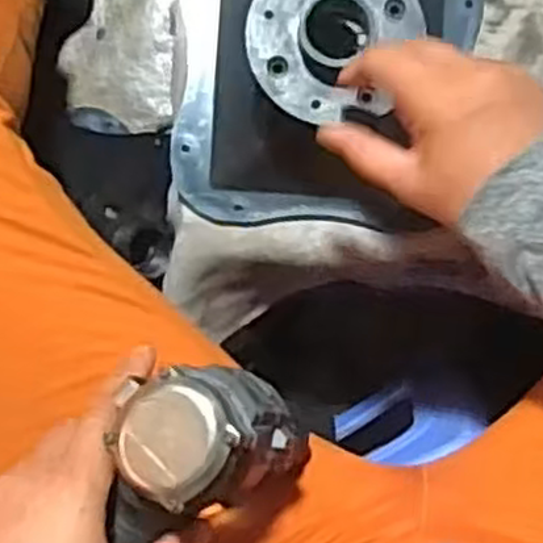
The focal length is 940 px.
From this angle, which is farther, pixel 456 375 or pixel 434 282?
pixel 456 375

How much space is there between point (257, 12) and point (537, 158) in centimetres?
18.2

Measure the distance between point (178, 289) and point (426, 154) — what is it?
0.725ft

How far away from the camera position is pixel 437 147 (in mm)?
426

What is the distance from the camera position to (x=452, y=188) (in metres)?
0.430

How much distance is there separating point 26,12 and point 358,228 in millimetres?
273

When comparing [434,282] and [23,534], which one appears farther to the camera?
[434,282]

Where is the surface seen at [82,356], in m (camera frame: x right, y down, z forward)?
(-0.091, 0.042, 0.465)

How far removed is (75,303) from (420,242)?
221 millimetres

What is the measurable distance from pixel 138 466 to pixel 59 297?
115 millimetres

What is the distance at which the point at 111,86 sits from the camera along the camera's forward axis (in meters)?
0.846

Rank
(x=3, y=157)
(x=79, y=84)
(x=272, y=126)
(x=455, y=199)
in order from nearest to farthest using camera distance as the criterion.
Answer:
(x=455, y=199), (x=3, y=157), (x=272, y=126), (x=79, y=84)

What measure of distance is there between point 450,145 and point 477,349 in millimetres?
330

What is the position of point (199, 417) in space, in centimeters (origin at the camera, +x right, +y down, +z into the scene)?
(-2.9, 5.8, 37.8)

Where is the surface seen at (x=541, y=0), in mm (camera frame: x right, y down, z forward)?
(166, -167, 569)

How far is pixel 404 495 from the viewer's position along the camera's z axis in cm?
49.7

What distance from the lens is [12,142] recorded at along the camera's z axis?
49.2 centimetres

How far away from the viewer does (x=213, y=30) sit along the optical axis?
57.4 centimetres

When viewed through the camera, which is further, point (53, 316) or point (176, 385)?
point (53, 316)

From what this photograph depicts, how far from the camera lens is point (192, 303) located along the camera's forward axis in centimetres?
59.7

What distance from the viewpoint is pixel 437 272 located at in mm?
589

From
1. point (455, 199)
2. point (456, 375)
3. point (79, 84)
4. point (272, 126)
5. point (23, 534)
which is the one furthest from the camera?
point (79, 84)

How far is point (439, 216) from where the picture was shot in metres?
0.445
